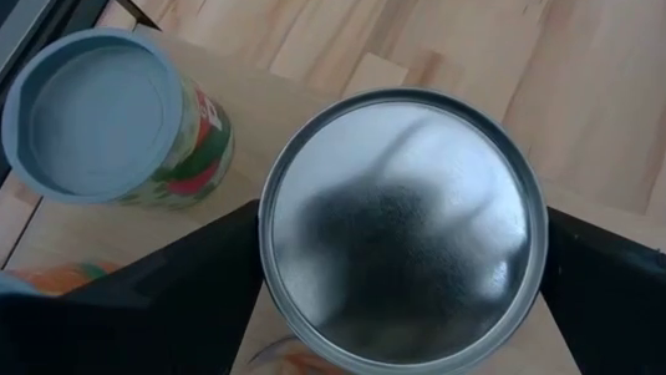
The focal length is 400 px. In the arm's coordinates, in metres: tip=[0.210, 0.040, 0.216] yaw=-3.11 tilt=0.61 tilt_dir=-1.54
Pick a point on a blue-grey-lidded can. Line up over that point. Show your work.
Blue-grey-lidded can: pixel (107, 120)
Where the gripper would land: (405, 224)
Offset right in the picture ~ -0.105 m
Offset up in the picture ~ 0.038 m
Picture right, in the arm's axes = (cos(yaw), sin(yaw)) = (cos(-3.11), sin(-3.11)) = (-1.000, -0.032)
Picture up, in the arm's axes = (-sin(yaw), cos(yaw)) = (0.032, -1.000)
Move = offset right * picture right + offset up * picture up = -0.105 * (-1.000, -0.032) + 0.038 * (0.032, -1.000) = (0.106, -0.035) m
New position = tip + move = (0.210, 0.040) + (0.106, -0.035) = (0.316, 0.005) m
Distance to move = sqrt(0.106**2 + (-0.035)**2) = 0.112 m
Lined up before the move (within 0.02 m)? 0.112 >= 0.02, so no
